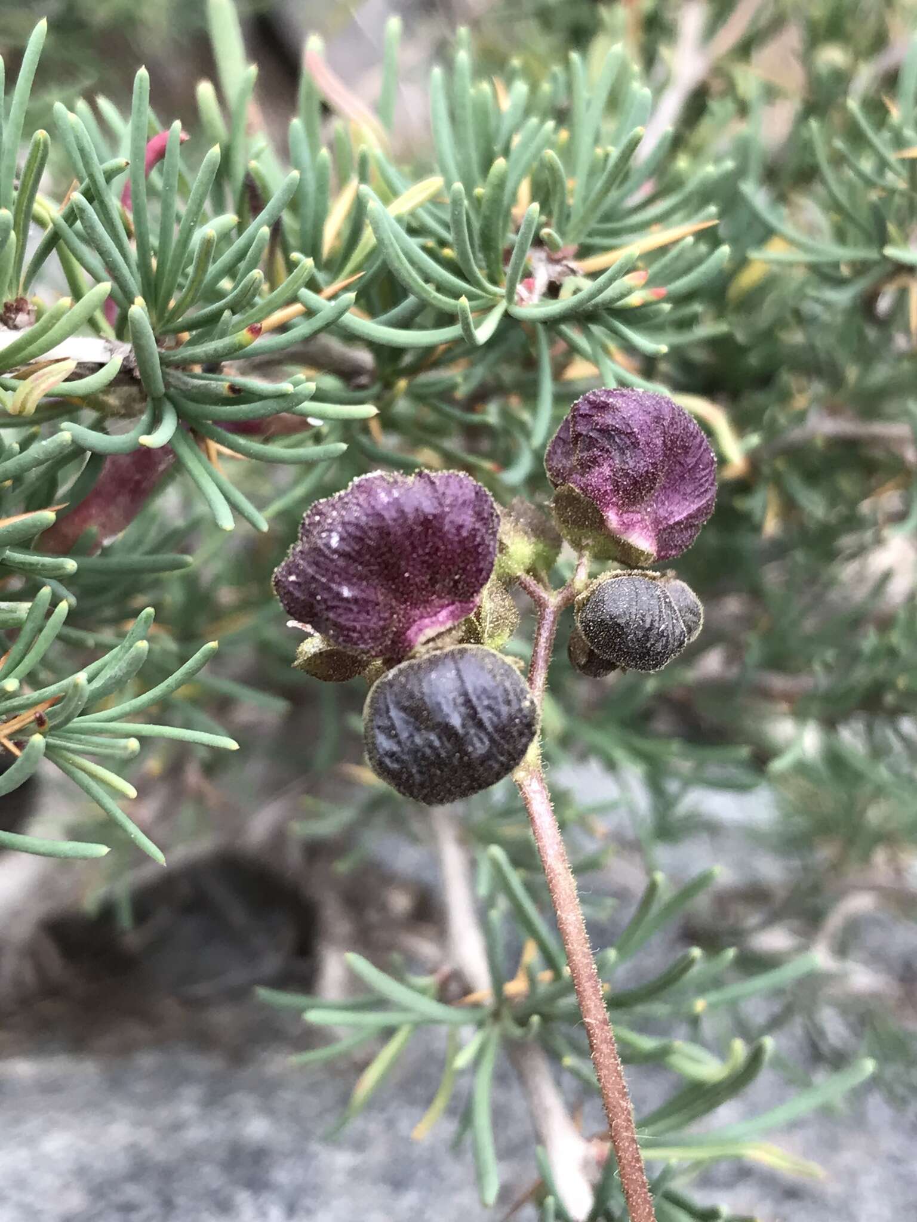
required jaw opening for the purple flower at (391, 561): 15mm
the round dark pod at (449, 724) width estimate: 11mm
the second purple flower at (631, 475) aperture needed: 12mm
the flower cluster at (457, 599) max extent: 28mm
